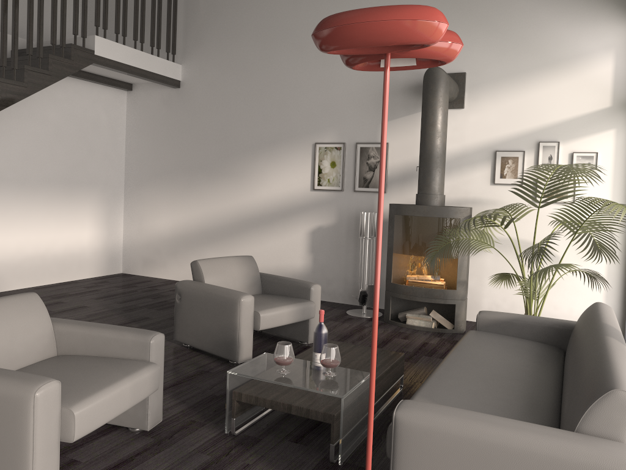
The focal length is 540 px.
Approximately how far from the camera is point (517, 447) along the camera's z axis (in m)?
1.84

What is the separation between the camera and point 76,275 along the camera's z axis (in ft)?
24.0

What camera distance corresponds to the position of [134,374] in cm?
263

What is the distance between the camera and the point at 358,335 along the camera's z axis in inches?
201

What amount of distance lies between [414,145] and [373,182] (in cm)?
64

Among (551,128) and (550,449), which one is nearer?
(550,449)

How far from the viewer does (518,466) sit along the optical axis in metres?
1.83

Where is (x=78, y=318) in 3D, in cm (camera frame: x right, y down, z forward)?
(-229, 102, 528)

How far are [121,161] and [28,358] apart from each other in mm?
5537

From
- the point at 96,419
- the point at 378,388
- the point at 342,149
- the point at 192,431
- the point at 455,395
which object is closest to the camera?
the point at 96,419

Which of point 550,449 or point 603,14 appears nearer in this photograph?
point 550,449

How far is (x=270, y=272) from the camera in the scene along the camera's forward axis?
695 cm

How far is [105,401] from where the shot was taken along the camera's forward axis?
2.38m

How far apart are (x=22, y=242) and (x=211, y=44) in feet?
11.4

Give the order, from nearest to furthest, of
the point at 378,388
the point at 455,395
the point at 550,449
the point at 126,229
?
the point at 550,449, the point at 455,395, the point at 378,388, the point at 126,229

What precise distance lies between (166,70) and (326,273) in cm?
346

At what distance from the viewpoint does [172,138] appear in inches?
299

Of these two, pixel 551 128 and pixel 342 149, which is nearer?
pixel 551 128

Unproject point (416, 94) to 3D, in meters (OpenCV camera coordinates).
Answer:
(1.16, -1.34, 6.08)

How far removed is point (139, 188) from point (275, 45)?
2.88 metres

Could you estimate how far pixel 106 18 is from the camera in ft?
20.7

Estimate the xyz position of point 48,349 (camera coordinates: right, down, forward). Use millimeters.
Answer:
(-1432, 734, 2934)

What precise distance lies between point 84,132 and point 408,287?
15.8ft
